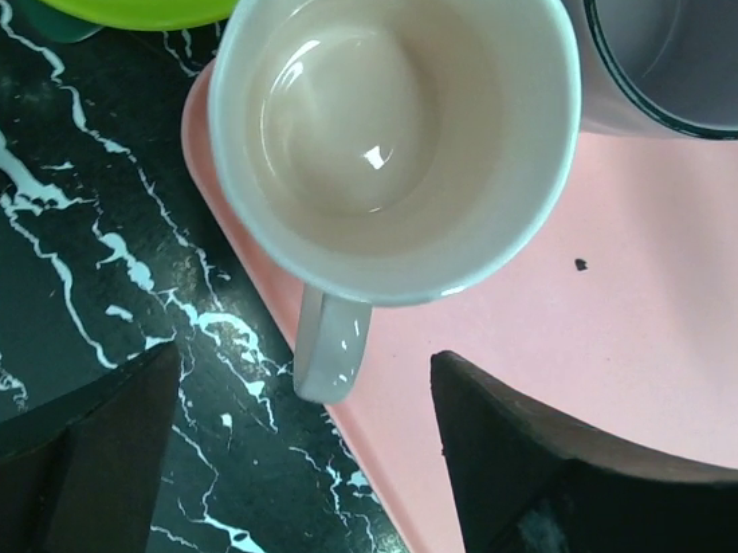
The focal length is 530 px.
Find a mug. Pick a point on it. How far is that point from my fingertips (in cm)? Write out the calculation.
Where the fingertips would meet: pixel (307, 361), depth ≈ 14.9 cm
Mug: pixel (502, 113), depth ≈ 13.1 cm
Ahead = object depth - fingertip depth = 13.1 - 14.9 = -1.8 cm
Right of the fingertips ≈ 4.9 cm
Down from the fingertips ≈ -6.5 cm
Straight-line distance = √(ahead² + right² + down²) = √((-1.8)² + 4.9² + (-6.5)²) = 8.3 cm
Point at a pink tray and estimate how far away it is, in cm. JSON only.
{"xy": [627, 342], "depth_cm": 23.9}
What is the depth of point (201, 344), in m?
0.23
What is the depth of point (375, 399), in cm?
23.8
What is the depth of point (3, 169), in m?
0.20
